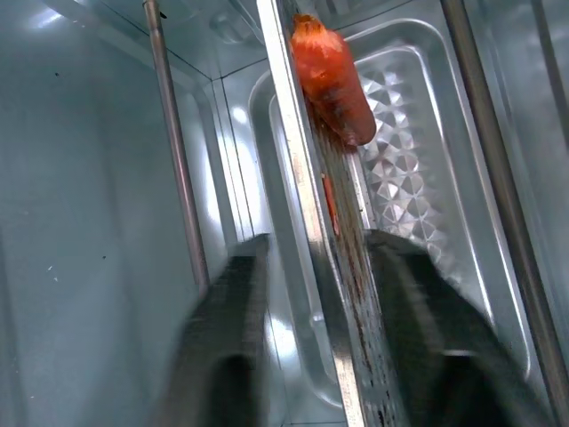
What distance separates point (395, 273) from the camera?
About 3.0 in.

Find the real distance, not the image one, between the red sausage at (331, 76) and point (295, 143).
About 1.7 in.

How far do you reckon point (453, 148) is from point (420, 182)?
About 1.1 in.

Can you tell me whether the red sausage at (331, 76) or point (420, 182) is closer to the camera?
The red sausage at (331, 76).

